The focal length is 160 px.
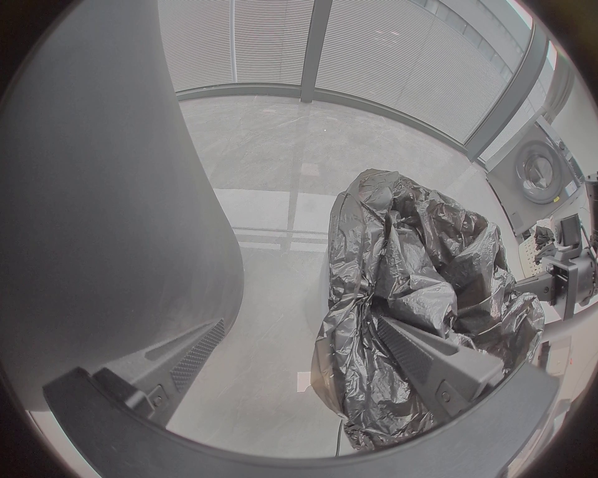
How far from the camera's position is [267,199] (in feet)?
1.40

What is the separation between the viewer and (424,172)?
0.60 m

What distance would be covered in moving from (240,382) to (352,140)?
874mm

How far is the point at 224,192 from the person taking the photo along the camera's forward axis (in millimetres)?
423

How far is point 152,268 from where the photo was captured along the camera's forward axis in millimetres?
60

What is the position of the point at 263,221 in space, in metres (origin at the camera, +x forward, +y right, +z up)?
(0.397, -0.089, 0.044)

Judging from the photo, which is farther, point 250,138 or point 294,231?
point 250,138

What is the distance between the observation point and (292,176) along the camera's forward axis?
18.68 inches

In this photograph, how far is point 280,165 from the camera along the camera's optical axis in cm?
48.9

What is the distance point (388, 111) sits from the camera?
79.4 centimetres

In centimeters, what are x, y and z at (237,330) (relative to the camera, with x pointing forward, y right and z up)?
(29.2, -12.8, -18.6)

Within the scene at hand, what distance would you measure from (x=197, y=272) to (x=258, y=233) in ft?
0.90

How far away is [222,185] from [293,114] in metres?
0.54

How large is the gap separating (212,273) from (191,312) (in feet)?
0.14

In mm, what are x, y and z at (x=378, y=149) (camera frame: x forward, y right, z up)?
(608, 347, 393)

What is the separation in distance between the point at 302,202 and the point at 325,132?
16.30 inches

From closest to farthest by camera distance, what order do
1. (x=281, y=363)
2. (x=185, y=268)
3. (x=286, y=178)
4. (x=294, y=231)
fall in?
(x=185, y=268) < (x=281, y=363) < (x=294, y=231) < (x=286, y=178)

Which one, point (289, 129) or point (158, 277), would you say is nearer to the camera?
point (158, 277)

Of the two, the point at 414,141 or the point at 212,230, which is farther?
the point at 414,141

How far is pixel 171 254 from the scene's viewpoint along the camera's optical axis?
0.07 meters

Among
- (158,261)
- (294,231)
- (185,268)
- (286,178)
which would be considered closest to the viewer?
(158,261)

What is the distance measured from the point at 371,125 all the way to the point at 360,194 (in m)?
0.91

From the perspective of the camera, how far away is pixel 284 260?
0.36 metres
